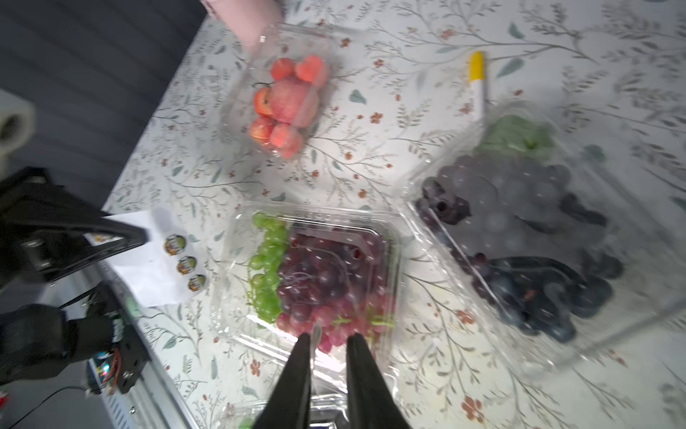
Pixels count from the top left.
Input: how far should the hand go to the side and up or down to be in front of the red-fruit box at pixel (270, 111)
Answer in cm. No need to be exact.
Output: 9 centimeters left, then 5 centimeters up
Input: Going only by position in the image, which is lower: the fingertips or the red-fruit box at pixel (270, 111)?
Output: the fingertips
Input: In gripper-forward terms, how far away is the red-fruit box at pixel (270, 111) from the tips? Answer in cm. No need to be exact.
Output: 31 centimeters
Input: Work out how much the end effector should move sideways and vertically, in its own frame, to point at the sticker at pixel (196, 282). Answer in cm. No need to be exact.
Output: 13 centimeters left, then 8 centimeters down
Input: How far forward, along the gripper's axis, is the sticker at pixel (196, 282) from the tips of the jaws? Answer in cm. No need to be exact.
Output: 12 centimeters
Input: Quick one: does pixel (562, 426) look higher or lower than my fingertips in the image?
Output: lower
